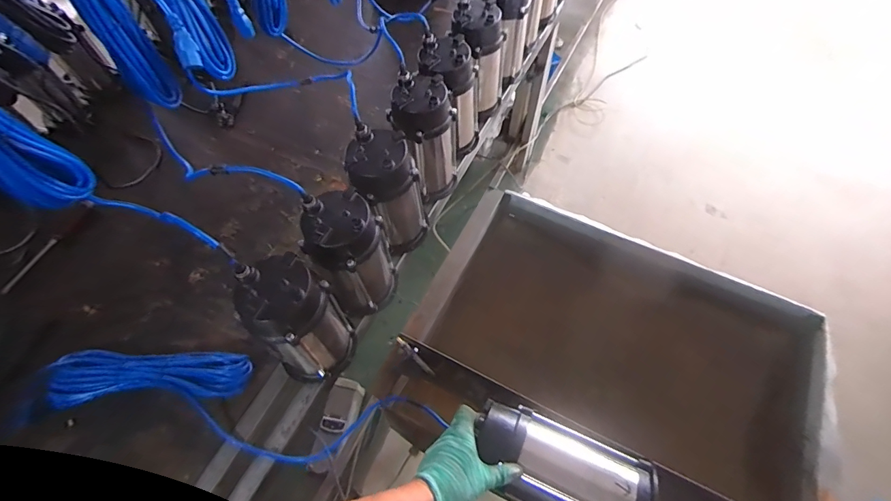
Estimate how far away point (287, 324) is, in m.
0.619
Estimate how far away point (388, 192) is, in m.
0.760
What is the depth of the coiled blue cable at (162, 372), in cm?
74.5
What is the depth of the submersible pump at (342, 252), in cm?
75.5
